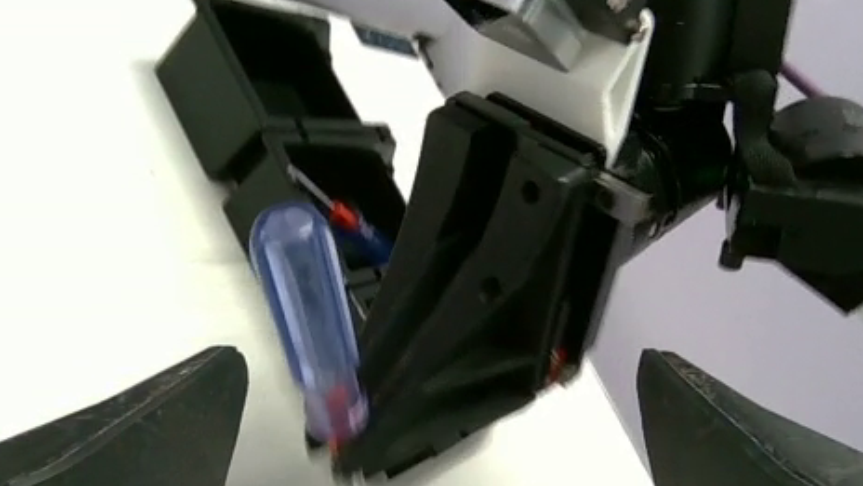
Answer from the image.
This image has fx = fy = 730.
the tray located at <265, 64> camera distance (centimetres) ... 62.1
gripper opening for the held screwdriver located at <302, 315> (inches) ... 0.8
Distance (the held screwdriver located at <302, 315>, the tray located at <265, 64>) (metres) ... 0.476
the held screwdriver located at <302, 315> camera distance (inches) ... 8.1
